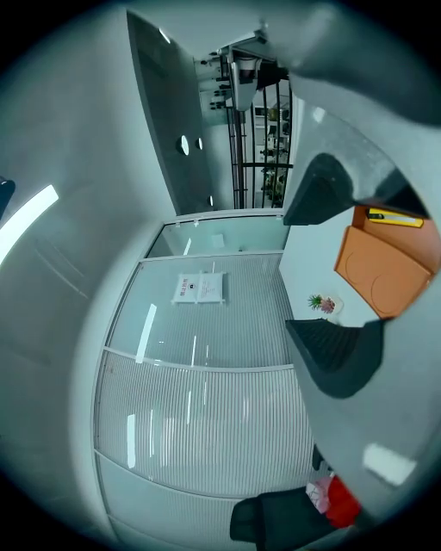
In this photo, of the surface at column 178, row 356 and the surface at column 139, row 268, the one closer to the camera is the surface at column 178, row 356.
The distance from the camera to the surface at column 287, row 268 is 84.0 centimeters.
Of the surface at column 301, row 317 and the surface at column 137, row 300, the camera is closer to the surface at column 301, row 317.
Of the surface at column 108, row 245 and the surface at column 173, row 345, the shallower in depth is the surface at column 173, row 345.
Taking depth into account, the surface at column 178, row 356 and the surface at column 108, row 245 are 219.9 centimeters apart.
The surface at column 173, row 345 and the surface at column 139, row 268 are 103.2 centimeters apart.
